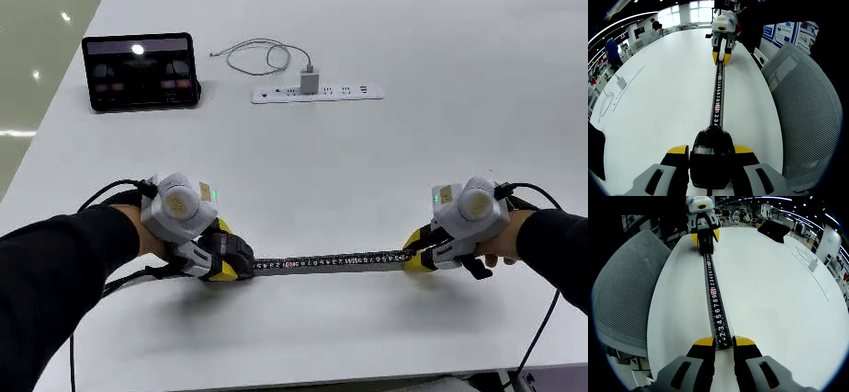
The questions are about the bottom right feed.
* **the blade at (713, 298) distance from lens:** 16 cm.
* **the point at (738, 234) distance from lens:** 38 cm.
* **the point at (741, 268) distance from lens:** 22 cm.
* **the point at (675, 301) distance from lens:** 17 cm.
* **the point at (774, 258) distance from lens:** 25 cm.
